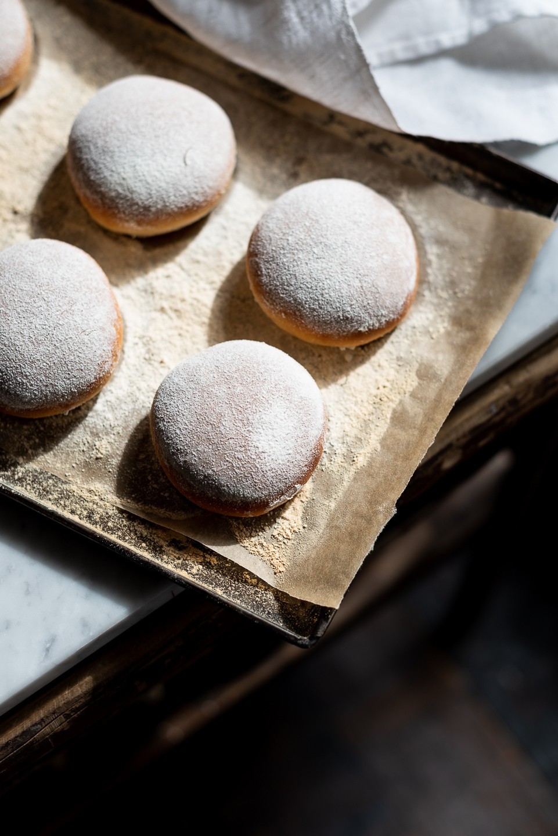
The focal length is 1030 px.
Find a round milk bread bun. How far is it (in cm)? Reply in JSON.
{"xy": [239, 428], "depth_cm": 51.5}
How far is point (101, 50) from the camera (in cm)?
64.6
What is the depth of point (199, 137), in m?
0.584
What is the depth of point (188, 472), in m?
0.514
